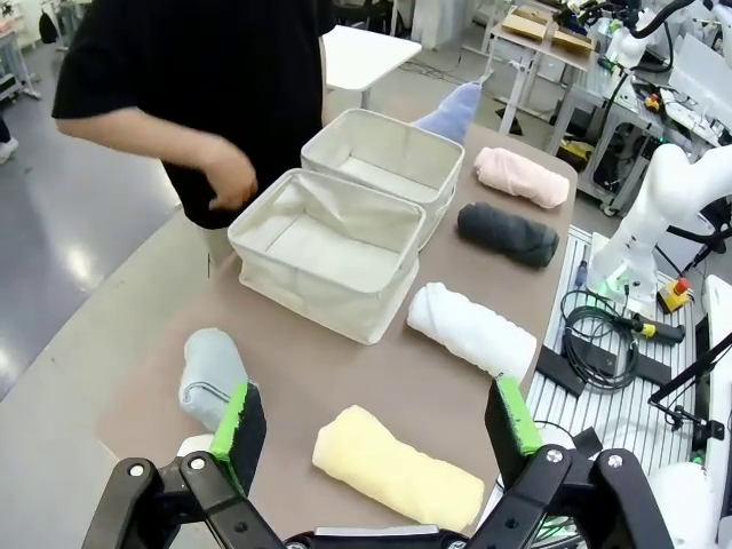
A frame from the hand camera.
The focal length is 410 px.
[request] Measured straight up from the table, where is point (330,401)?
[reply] Approximately 0.000 m.
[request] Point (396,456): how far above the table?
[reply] Approximately 0.064 m.
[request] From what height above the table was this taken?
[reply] Approximately 0.606 m.
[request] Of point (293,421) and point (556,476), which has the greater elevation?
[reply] Point (556,476).
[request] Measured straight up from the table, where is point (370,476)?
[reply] Approximately 0.060 m.
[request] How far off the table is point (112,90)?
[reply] Approximately 0.347 m.
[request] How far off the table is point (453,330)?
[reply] Approximately 0.067 m.
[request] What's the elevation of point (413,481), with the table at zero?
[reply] Approximately 0.065 m.
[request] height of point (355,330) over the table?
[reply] Approximately 0.034 m.
